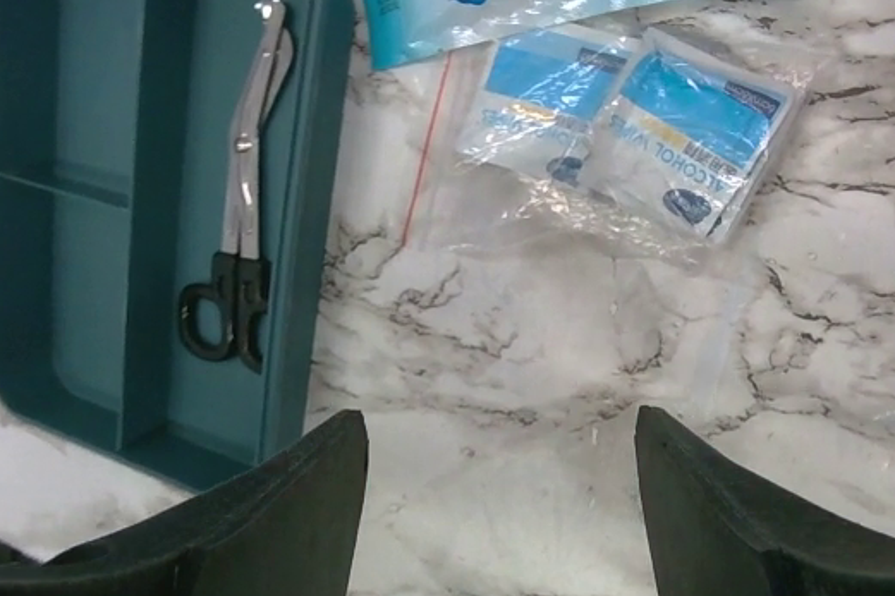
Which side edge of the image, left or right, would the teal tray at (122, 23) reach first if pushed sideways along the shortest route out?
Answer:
left
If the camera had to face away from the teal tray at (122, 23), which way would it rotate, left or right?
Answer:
right
